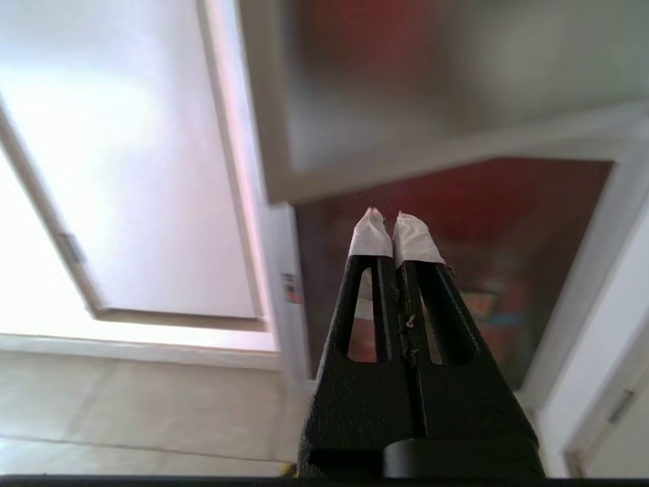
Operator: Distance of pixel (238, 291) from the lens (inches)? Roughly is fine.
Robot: Somewhere near 52 in.
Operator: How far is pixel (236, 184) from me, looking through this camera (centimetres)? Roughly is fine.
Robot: Maybe 107 cm.
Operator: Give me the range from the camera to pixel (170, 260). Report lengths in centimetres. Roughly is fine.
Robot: Roughly 127 cm from the viewpoint.
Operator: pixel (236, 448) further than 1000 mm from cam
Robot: Yes.
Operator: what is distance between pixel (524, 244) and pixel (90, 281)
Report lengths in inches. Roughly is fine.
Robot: They're about 49 in apart.
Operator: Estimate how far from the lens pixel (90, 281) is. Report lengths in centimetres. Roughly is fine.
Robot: Around 138 cm.
